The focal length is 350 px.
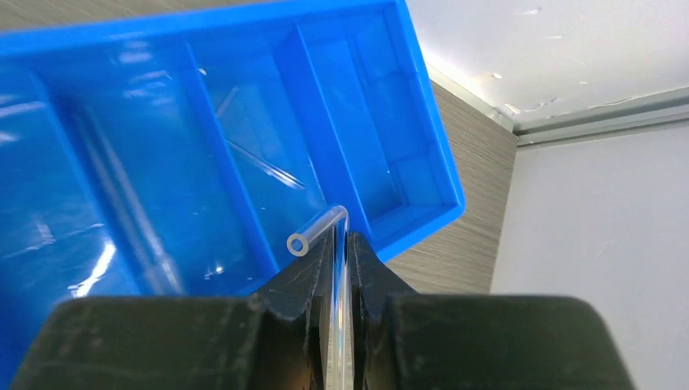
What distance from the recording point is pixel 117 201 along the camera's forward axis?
0.821 ft

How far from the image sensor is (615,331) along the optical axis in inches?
13.83

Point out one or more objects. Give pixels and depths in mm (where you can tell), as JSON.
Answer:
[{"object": "bent clear glass tube", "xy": [318, 232]}, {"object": "blue divided tray", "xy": [321, 154], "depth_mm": 309}]

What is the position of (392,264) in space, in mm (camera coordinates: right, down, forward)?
(49, 73, 378)

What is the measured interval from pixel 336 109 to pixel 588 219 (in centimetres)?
32.1

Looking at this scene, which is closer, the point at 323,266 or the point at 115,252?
the point at 323,266

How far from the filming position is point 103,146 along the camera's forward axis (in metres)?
0.247

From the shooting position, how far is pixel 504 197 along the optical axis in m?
0.478

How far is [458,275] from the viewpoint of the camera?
0.432 meters

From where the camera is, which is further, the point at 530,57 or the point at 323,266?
the point at 530,57

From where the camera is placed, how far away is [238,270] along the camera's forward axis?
0.947ft

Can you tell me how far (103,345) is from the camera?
3.1 centimetres

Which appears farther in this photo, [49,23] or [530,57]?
[530,57]

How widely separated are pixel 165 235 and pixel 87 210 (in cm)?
5.2

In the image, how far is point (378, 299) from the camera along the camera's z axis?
75 millimetres

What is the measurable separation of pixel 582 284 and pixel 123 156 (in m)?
0.465

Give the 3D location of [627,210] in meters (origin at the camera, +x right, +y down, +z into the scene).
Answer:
(0.307, 0.016, 0.379)

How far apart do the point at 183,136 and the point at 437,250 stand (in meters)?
0.294
